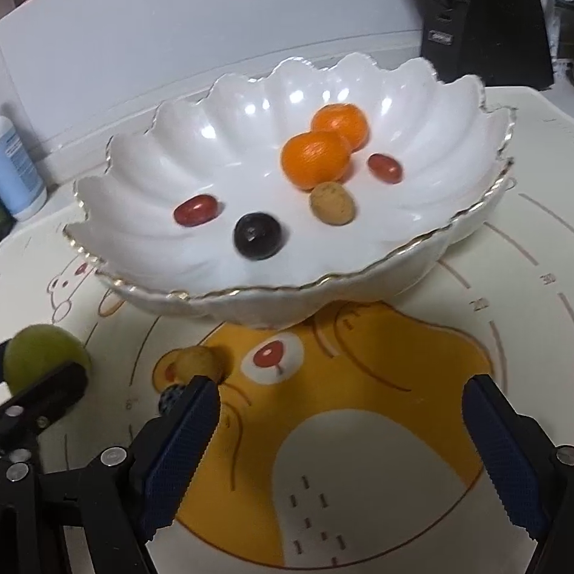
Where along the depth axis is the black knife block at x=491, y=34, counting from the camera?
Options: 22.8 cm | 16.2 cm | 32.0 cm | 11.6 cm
32.0 cm
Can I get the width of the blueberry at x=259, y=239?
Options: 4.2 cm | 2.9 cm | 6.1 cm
2.9 cm
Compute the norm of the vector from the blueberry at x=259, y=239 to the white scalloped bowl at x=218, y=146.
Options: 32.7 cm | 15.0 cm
15.0 cm
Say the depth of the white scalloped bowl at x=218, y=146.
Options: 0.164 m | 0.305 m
0.305 m
